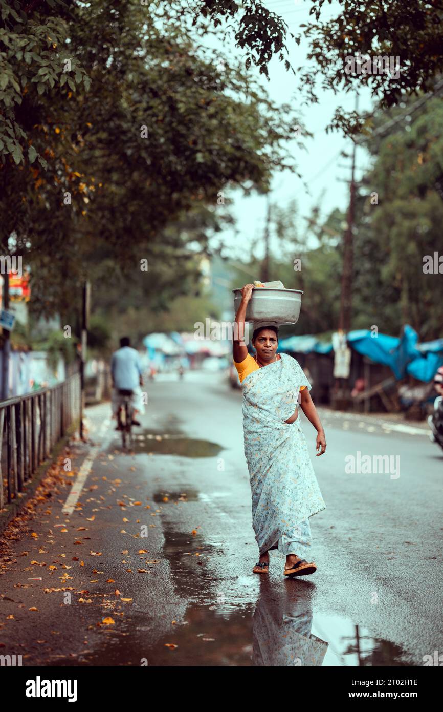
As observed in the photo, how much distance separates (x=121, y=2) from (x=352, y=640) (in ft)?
24.7

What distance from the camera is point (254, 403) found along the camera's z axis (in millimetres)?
7004

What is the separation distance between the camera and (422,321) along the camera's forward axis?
35812 millimetres

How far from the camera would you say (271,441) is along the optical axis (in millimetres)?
6949

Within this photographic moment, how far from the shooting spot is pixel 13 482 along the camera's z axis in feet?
32.1

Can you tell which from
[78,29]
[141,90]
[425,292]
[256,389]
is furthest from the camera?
[425,292]

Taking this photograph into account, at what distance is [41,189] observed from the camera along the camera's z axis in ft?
38.0

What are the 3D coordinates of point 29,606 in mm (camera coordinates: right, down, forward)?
(-1238, 1614, 6000)

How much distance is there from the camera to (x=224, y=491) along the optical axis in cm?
1150

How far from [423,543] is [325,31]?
534 centimetres

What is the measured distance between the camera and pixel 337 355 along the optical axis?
31328mm

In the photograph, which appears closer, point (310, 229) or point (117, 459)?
point (117, 459)

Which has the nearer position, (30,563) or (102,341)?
(30,563)

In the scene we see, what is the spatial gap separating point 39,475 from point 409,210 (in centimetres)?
2127

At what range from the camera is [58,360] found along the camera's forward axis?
27.8 meters

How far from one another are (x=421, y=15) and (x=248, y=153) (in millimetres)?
5027

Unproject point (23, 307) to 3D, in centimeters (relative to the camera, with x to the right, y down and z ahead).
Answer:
(-462, -113, 2170)

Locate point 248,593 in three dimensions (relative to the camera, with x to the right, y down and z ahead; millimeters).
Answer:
(183, 1619, 6355)

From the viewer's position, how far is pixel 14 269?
16.2m

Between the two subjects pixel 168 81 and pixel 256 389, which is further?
pixel 168 81

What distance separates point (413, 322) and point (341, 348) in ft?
13.3

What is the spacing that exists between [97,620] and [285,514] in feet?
5.72

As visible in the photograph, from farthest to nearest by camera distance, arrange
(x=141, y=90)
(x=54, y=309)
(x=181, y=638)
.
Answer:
1. (x=54, y=309)
2. (x=141, y=90)
3. (x=181, y=638)
